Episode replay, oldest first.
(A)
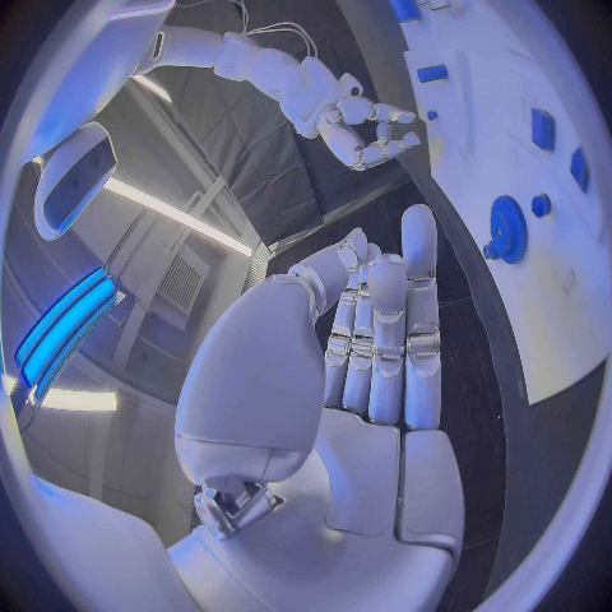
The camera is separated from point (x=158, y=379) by 1.25 meters.
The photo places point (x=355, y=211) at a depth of 1.23 meters.
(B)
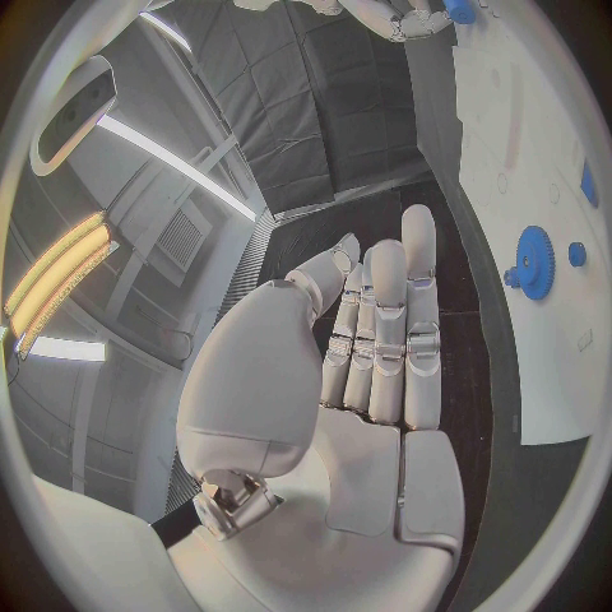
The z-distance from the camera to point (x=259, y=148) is 1.02 meters.
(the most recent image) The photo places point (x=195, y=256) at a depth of 1.67 meters.
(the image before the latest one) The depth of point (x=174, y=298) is 1.50 meters.
